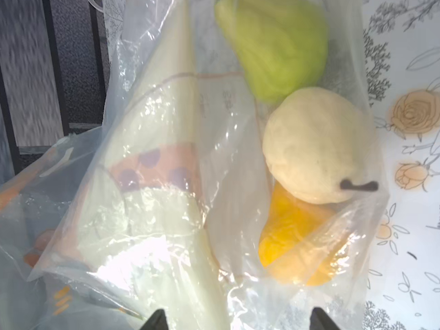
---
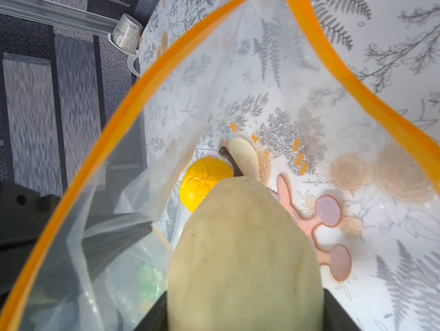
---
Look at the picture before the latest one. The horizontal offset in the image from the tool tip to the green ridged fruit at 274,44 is 2.4 centimeters right.
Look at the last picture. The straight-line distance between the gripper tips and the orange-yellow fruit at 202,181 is 16.5 centimeters.
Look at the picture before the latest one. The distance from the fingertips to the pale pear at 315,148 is 9.4 centimeters.
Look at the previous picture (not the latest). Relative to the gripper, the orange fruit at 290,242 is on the right.
